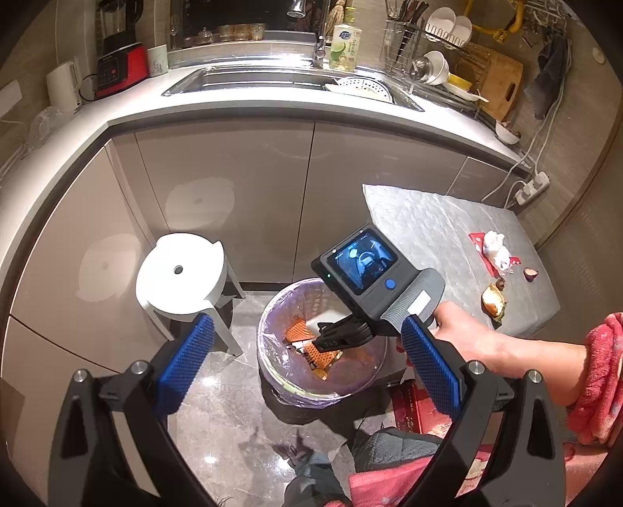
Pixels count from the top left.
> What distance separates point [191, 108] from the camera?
40.8 centimeters
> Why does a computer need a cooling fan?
A fan moves hot air away from parts like the processor so they don't overheat.
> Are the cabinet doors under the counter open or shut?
The cabinet doors under the counter are shut.
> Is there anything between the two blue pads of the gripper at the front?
No, the gripper with the blue pads isn't holding anything.
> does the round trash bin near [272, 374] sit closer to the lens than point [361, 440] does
Yes
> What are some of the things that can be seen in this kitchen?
A sink, a blender, a stool, a bin, dishes, a cutting board and a soap bottle.
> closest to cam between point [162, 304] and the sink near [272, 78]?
Point [162, 304]
